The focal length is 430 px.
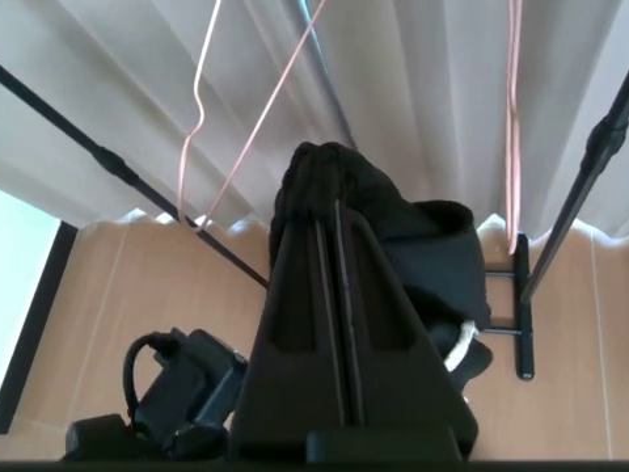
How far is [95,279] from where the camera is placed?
1.726 m

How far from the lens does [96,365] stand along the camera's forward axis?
1548 millimetres

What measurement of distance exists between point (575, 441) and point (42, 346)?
183.2 cm

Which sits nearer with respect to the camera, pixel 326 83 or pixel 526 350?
pixel 326 83

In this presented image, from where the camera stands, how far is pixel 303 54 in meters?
0.660

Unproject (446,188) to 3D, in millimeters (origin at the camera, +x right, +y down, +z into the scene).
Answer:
(293, -108, 972)

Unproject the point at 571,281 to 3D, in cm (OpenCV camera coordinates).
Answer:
(71.9, 12.6, 122.3)

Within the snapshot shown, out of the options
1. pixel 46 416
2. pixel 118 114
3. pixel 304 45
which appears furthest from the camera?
pixel 46 416

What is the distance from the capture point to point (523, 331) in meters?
1.179

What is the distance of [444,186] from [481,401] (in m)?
0.609

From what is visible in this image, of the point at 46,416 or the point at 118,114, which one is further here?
the point at 46,416

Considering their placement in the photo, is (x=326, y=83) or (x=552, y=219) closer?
(x=326, y=83)

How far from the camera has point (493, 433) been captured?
1.124 meters

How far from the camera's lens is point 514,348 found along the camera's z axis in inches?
46.85

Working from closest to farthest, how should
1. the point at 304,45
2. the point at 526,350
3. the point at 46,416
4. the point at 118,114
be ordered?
the point at 304,45 < the point at 118,114 < the point at 526,350 < the point at 46,416

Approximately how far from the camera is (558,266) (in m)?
1.252

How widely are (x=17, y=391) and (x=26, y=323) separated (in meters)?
0.256

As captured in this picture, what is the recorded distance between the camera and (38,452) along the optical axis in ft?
4.834

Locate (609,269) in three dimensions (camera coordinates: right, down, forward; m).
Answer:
(0.813, 0.092, 1.208)

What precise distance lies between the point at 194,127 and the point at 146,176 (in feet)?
1.060

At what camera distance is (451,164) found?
0.869 metres

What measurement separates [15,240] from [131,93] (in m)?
1.104

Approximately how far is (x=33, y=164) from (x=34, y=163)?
0.063ft
